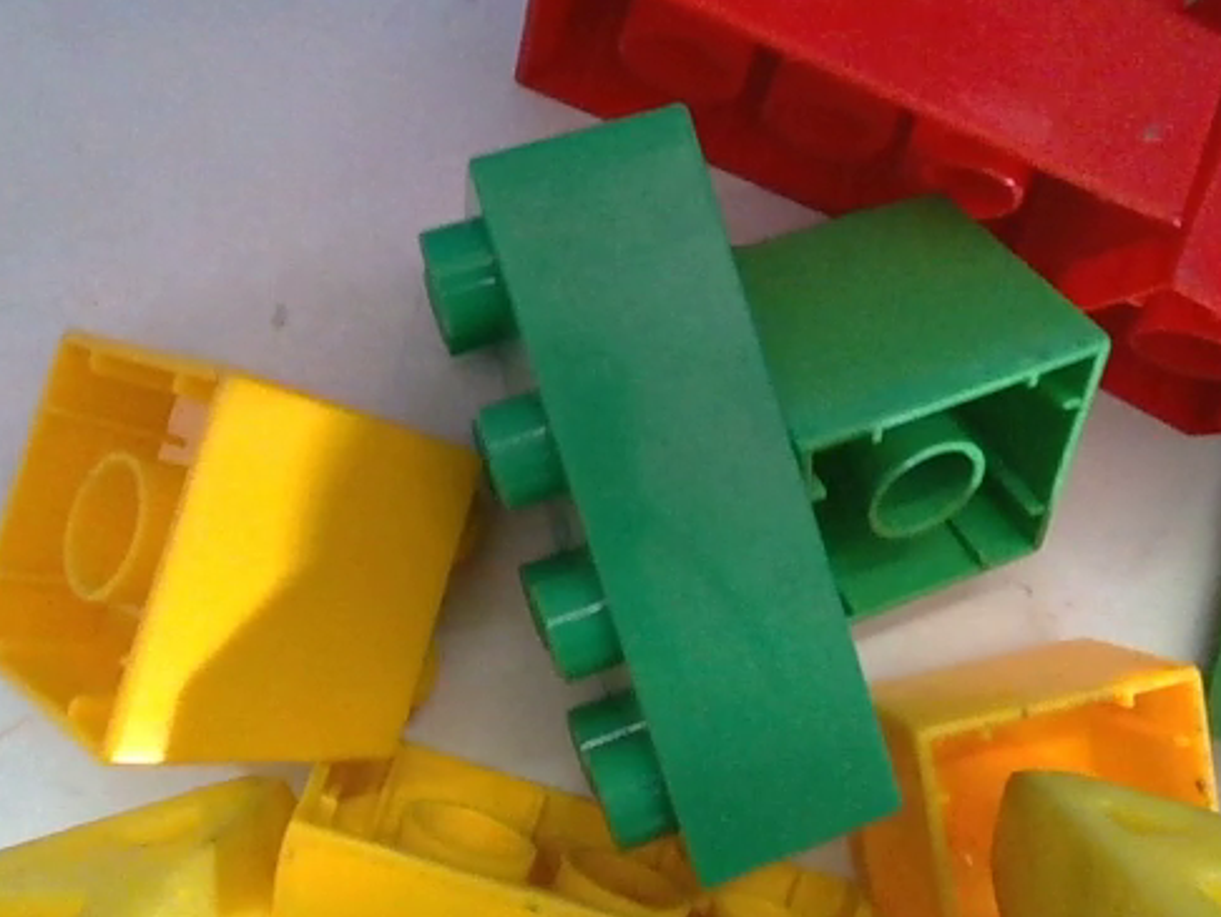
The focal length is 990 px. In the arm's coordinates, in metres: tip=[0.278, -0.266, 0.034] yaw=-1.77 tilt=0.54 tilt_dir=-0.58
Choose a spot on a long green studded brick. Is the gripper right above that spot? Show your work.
Long green studded brick: pixel (739, 742)
Going straight down, the gripper lands at: (648, 826)
Error right in the picture ≈ 0.005 m
Error up in the picture ≈ 0.011 m
Picture right, in the arm's axes = (cos(yaw), sin(yaw)) = (cos(-1.77), sin(-1.77)) = (-0.198, -0.980)
Picture up, in the arm's axes = (-sin(yaw), cos(yaw)) = (0.980, -0.198)
Move = error right × picture right + error up × picture up = 0.005 × (-0.198, -0.980) + 0.011 × (0.980, -0.198) = (0.010, -0.007) m
Target = tip + move = (0.278, -0.266) + (0.010, -0.007) = (0.288, -0.273) m
Length of the move = √(0.010² + (-0.007)²) = 0.012 m
Lined up (within 0.02 m)? 0.012 < 0.02, so yes
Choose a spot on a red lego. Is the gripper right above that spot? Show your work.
Red lego: pixel (868, 43)
Going straight down, the gripper lands at: (648, 826)
Error right in the picture ≈ 0.017 m
Error up in the picture ≈ 0.070 m
Picture right, in the arm's axes = (cos(yaw), sin(yaw)) = (cos(-1.77), sin(-1.77)) = (-0.198, -0.980)
Picture up, in the arm's axes = (-sin(yaw), cos(yaw)) = (0.980, -0.198)
Move = error right × picture right + error up × picture up = 0.017 × (-0.198, -0.980) + 0.070 × (0.980, -0.198) = (0.065, -0.031) m
Target = tip + move = (0.278, -0.266) + (0.065, -0.031) = (0.343, -0.297) m
Length of the move = √(0.065² + (-0.031)²) = 0.072 m
Lined up (within 0.02 m)? 0.072 ≥ 0.02, so no
